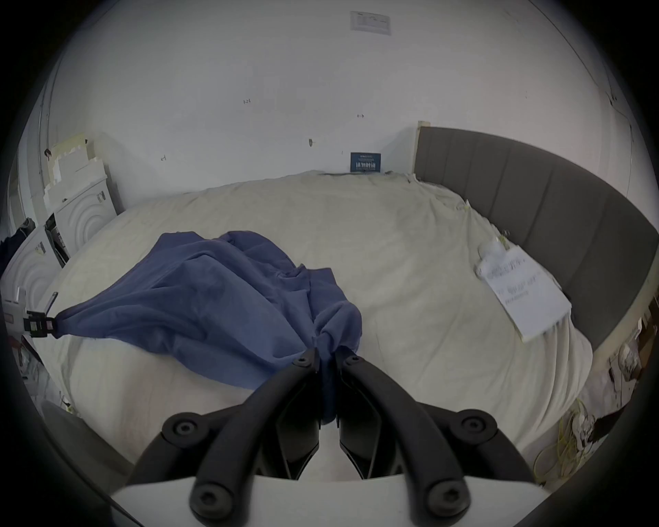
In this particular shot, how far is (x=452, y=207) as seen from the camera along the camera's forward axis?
0.53m

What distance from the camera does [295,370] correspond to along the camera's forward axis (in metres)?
0.08

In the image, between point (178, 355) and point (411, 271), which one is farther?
point (411, 271)

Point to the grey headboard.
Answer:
[552, 214]

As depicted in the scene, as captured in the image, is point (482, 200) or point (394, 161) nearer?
point (482, 200)

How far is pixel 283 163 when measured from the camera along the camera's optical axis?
3.334 ft

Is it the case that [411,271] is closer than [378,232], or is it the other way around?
[411,271]

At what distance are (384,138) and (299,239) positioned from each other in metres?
0.94

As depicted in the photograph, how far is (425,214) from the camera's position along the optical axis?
502 millimetres

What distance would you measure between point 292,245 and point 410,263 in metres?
0.25

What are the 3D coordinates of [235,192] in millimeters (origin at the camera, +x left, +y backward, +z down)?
(443, -809, -334)

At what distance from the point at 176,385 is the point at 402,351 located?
32.6 cm

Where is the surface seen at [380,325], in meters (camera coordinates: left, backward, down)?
(-0.073, -0.269, 0.089)

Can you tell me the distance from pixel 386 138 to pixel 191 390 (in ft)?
4.27

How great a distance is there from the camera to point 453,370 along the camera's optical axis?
201 millimetres

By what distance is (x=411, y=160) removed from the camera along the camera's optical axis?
3.404 ft

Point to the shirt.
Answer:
(220, 292)

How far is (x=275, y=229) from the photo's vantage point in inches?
19.15

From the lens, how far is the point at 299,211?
22.21 inches
